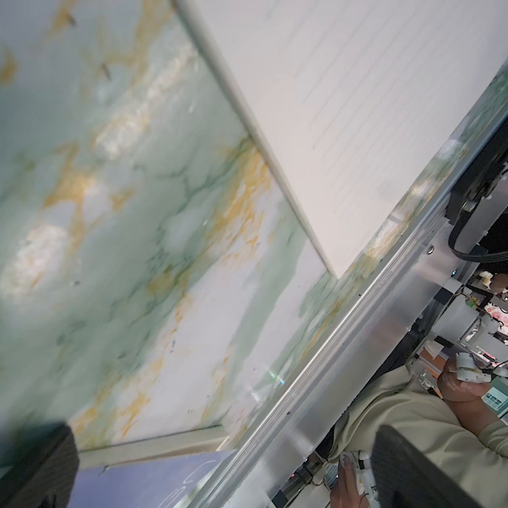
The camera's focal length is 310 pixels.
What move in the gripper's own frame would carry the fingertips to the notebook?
3.9 centimeters to the right, 9.1 centimeters up and 4.0 centimeters forward to get there.

